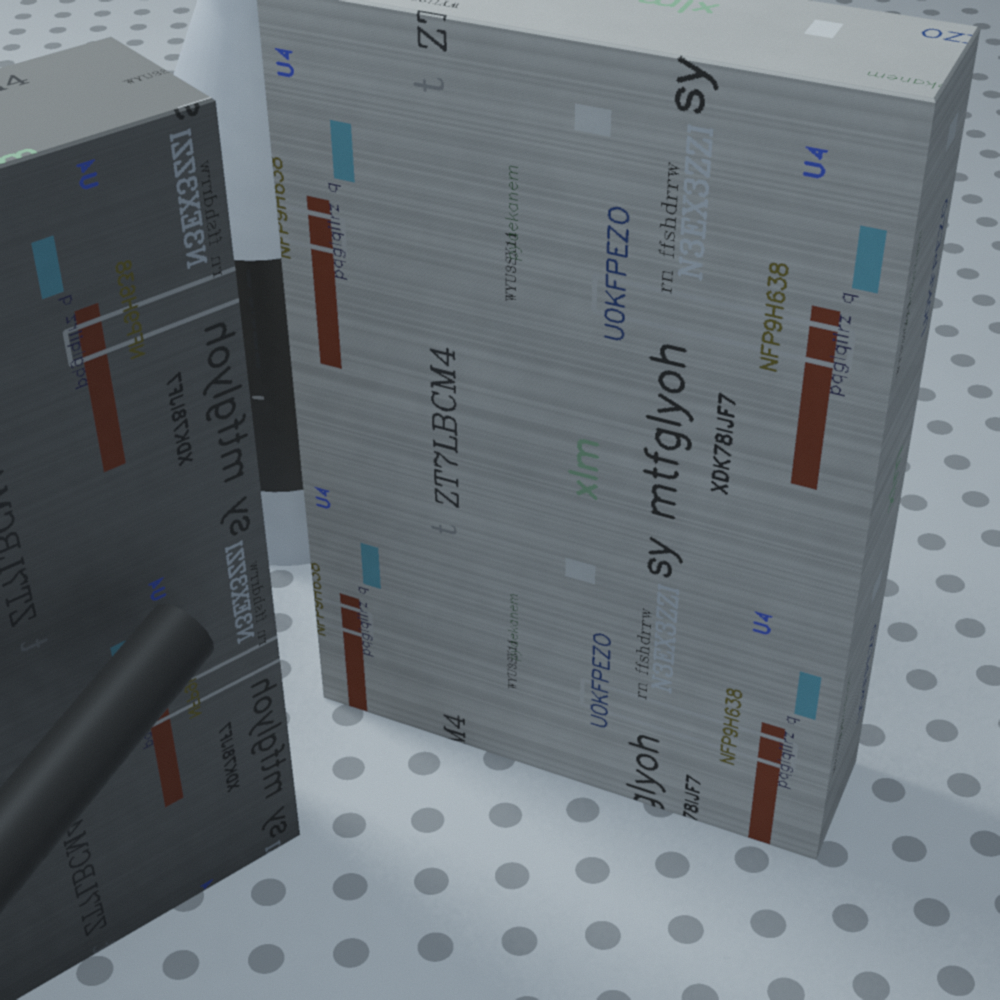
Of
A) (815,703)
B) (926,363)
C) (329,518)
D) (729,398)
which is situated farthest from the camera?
(926,363)

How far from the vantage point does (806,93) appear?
17.50 inches

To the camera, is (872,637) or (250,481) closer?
(250,481)

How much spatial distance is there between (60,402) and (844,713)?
10.96 inches

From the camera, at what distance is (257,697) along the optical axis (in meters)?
0.566

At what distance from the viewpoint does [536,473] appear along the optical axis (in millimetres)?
558

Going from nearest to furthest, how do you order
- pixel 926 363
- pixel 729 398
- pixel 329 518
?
pixel 729 398 → pixel 329 518 → pixel 926 363

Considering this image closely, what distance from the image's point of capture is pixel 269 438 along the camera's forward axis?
69.7 centimetres

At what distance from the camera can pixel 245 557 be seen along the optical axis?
0.531 metres

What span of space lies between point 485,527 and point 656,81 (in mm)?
179

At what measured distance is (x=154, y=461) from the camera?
489 millimetres

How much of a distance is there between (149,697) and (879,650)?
1.083 feet

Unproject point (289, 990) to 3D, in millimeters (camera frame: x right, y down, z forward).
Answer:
(-69, 162, 563)

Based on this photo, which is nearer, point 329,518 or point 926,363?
point 329,518

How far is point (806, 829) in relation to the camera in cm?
59.8

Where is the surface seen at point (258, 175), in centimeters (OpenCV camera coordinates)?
(-8.9, -11.9, 62.6)

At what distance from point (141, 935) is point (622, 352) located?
0.847 ft

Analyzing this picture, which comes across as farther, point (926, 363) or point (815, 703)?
point (926, 363)

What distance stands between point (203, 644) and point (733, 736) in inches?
7.65

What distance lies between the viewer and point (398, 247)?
1.740 ft

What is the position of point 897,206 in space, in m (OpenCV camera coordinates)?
(0.105, -0.078, 0.451)

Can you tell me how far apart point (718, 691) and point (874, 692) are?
0.120 m

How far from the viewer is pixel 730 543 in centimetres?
54.0
